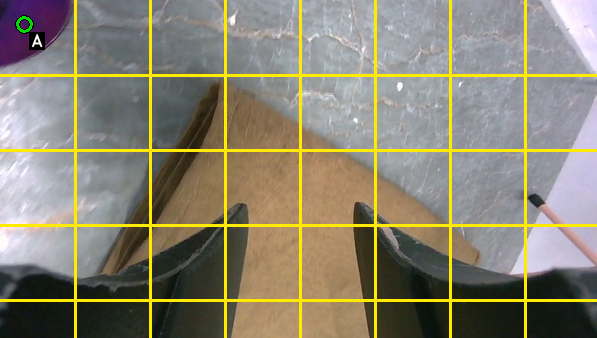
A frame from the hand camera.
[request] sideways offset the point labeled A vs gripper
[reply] For the point labeled A: 4.1 in to the left.
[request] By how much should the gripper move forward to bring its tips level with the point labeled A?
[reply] That'd be 1.4 in.
